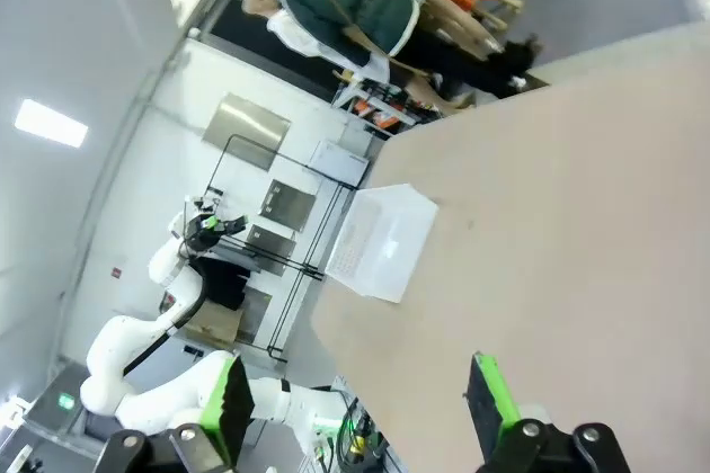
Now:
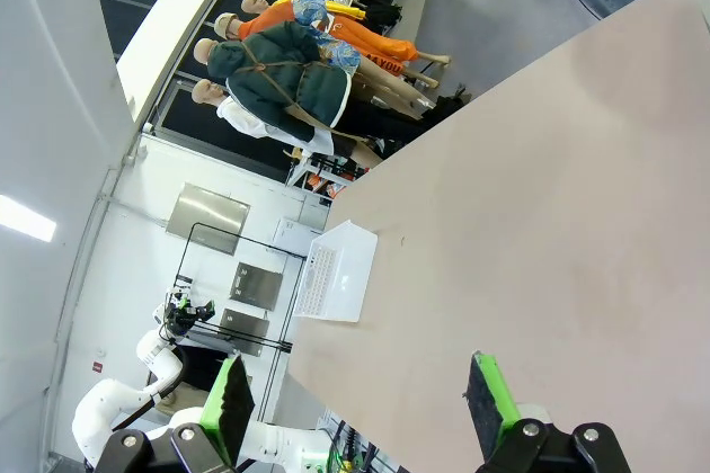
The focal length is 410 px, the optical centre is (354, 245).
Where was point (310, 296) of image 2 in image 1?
[347, 253]
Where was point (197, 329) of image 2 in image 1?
[223, 243]
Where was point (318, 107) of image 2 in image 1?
[379, 32]
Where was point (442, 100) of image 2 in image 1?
[511, 46]
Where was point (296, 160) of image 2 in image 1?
[346, 82]
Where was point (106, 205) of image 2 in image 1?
[142, 109]
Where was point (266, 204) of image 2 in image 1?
[308, 123]
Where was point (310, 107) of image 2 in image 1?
[370, 31]
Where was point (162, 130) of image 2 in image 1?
[210, 36]
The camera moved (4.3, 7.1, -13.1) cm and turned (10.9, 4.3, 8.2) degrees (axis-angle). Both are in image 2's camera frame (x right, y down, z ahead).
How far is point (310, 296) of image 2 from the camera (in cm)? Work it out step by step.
In image 1: (347, 253)
Lens distortion: small
Corrected for the turn = (347, 253) rotated by (-10.9, -4.3, -8.2) degrees = (323, 335)
Disparity in y = 335 - 296 = 39 px
Pixels from centre = 335 - 245 = 90 px
Depth = (focal length * move down - pixels from centre * move ahead) / disparity = (410 * 7.1 - 90 * (-13.1)) / 39 = (2911 - (-1179)) / 39 = 4090 / 39 = 104.9 cm
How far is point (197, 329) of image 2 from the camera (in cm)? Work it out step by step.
In image 1: (223, 243)
Lens distortion: too large to triangulate
Estimated depth ≈ 397.6 cm
